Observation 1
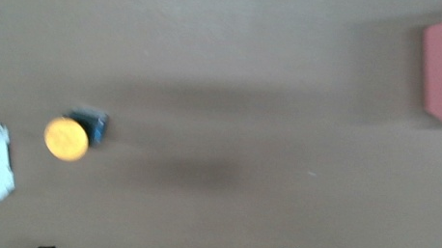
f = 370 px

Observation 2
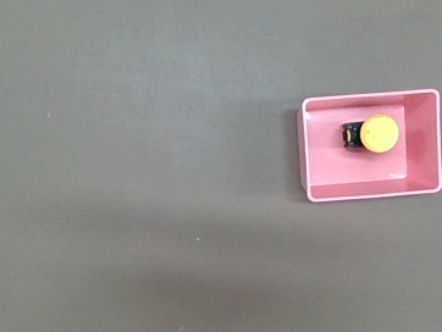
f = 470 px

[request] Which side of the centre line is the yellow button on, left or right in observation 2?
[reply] right
